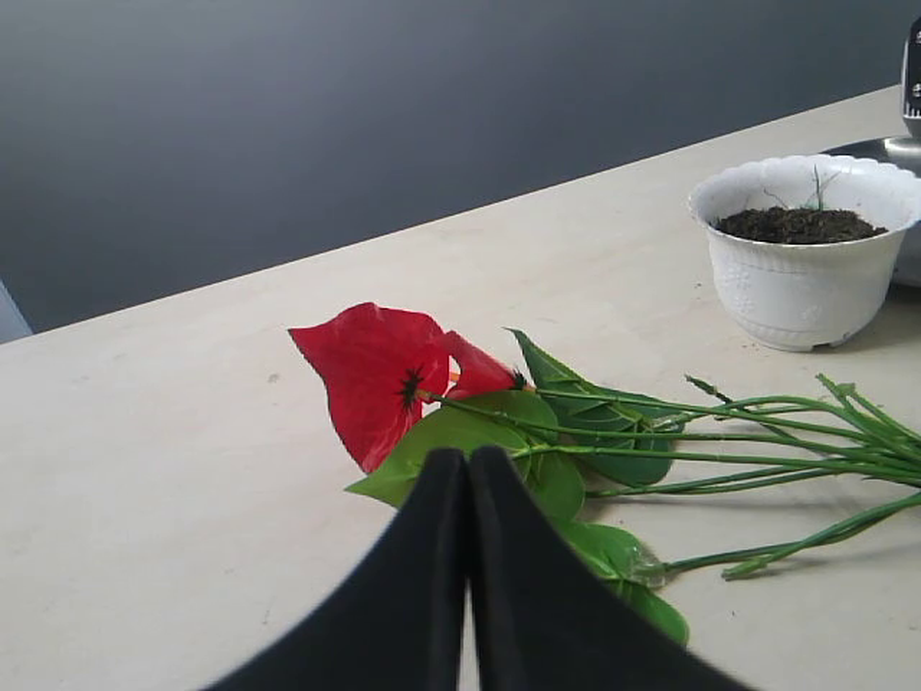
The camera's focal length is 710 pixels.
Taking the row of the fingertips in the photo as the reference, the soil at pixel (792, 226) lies above it.
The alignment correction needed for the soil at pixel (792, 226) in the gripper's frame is 217 millimeters right and 39 millimeters down.
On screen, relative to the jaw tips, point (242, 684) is lower.
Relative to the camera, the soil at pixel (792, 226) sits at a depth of 468 millimeters.
